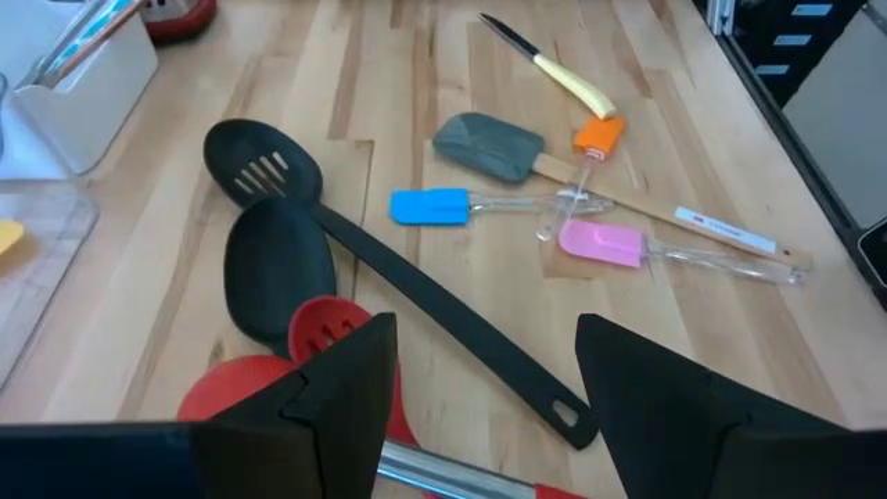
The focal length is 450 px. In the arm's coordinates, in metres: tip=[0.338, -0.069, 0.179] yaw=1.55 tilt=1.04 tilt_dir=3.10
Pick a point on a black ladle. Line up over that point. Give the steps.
Black ladle: pixel (277, 270)
Spot straight below the gripper: (459, 475)
Offset right in the image: about -0.117 m
Offset up in the image: about 0.124 m
Image right, in the arm's axes = (cos(yaw), sin(yaw)) = (cos(1.55), sin(1.55)) = (0.021, 1.000)
Image up, in the arm's axes = (-sin(yaw), cos(yaw)) = (-1.000, 0.021)
Move = offset right * image right + offset up * image up = -0.117 * (0.021, 1.000) + 0.124 * (-1.000, 0.021) = (-0.126, -0.114) m
New position = tip + move = (0.338, -0.069) + (-0.126, -0.114) = (0.212, -0.183) m
Distance to move = sqrt((-0.126)^2 + (-0.114)^2) = 0.170 m
Lined up before moving (within 0.02 m)? 0.170 >= 0.02, so no
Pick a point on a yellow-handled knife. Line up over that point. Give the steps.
Yellow-handled knife: pixel (546, 63)
Spot straight below the gripper: (459, 475)
Offset right in the image: about 0.094 m
Offset up in the image: about 0.379 m
Image right, in the arm's axes = (cos(yaw), sin(yaw)) = (cos(1.55), sin(1.55)) = (0.021, 1.000)
Image up, in the arm's axes = (-sin(yaw), cos(yaw)) = (-1.000, 0.021)
Move = offset right * image right + offset up * image up = 0.094 * (0.021, 1.000) + 0.379 * (-1.000, 0.021) = (-0.377, 0.102) m
New position = tip + move = (0.338, -0.069) + (-0.377, 0.102) = (-0.039, 0.033) m
Distance to move = sqrt((-0.377)^2 + 0.102^2) = 0.391 m
Lined up before moving (within 0.02 m)? 0.391 >= 0.02, so no
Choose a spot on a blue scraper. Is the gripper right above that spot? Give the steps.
Blue scraper: pixel (431, 205)
Spot straight below the gripper: (459, 475)
Offset right in the image: about -0.017 m
Offset up in the image: about 0.193 m
Image right, in the arm's axes = (cos(yaw), sin(yaw)) = (cos(1.55), sin(1.55)) = (0.021, 1.000)
Image up, in the arm's axes = (-sin(yaw), cos(yaw)) = (-1.000, 0.021)
Move = offset right * image right + offset up * image up = -0.017 * (0.021, 1.000) + 0.193 * (-1.000, 0.021) = (-0.193, -0.013) m
New position = tip + move = (0.338, -0.069) + (-0.193, -0.013) = (0.145, -0.082) m
Distance to move = sqrt((-0.193)^2 + (-0.013)^2) = 0.193 m
Lined up (within 0.02 m)? 0.193 >= 0.02, so no
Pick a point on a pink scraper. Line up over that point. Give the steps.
Pink scraper: pixel (602, 243)
Spot straight below the gripper: (459, 475)
Offset right in the image: about 0.108 m
Offset up in the image: about 0.158 m
Image right, in the arm's axes = (cos(yaw), sin(yaw)) = (cos(1.55), sin(1.55)) = (0.021, 1.000)
Image up, in the arm's axes = (-sin(yaw), cos(yaw)) = (-1.000, 0.021)
Move = offset right * image right + offset up * image up = 0.108 * (0.021, 1.000) + 0.158 * (-1.000, 0.021) = (-0.156, 0.111) m
New position = tip + move = (0.338, -0.069) + (-0.156, 0.111) = (0.182, 0.042) m
Distance to move = sqrt((-0.156)^2 + 0.111^2) = 0.191 m
Lined up before moving (within 0.02 m)? 0.191 >= 0.02, so no
